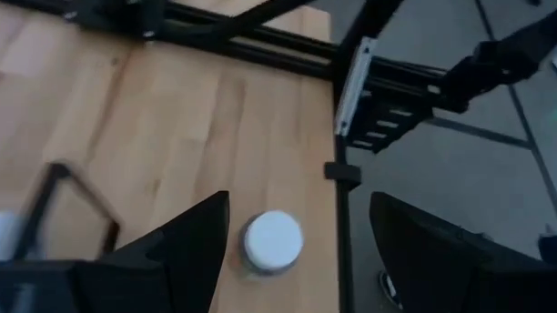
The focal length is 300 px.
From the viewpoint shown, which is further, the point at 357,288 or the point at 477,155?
the point at 477,155

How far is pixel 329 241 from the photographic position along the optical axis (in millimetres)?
401

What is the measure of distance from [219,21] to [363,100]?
0.296 m

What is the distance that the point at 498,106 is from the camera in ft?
6.714

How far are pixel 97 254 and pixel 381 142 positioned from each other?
591mm

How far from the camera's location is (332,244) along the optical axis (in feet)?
1.312

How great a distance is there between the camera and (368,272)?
126.2 cm

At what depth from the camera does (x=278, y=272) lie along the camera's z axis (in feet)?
0.898

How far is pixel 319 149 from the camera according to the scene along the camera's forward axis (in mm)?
460

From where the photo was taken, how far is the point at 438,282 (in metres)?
0.070

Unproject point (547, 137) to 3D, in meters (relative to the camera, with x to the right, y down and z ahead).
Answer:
(1.879, -0.131, 2.041)

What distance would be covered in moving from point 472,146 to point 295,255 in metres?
1.949

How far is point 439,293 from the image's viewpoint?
0.070 m

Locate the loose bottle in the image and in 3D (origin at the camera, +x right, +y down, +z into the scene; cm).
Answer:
(272, 241), at (-0.5, 7.6, 26.4)

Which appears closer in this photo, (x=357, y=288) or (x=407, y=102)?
(x=407, y=102)

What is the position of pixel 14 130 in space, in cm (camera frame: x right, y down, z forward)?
(-32.0, -3.1, 35.2)

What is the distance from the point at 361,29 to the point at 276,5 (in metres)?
0.132
